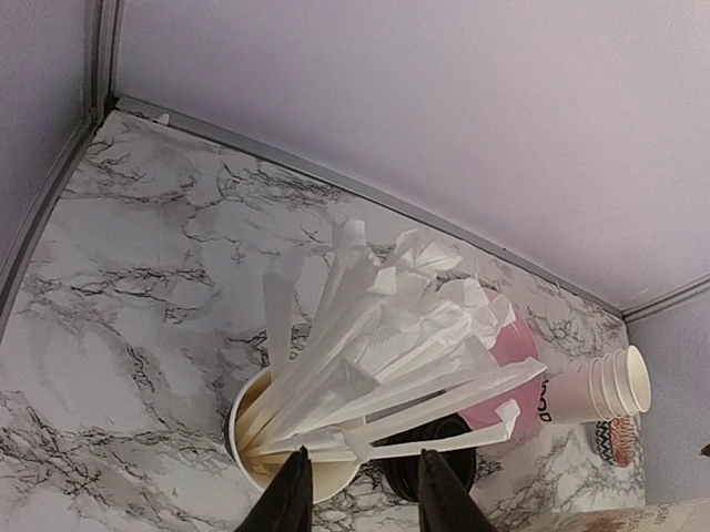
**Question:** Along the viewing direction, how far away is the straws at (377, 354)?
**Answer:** 0.149 meters

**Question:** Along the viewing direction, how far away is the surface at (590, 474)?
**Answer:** 0.501 meters

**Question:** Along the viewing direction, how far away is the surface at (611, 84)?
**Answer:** 0.317 meters

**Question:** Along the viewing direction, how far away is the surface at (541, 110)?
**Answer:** 0.365 meters

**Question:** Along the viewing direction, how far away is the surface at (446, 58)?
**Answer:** 0.325 meters

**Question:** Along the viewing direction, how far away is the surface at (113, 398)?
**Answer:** 0.242 meters

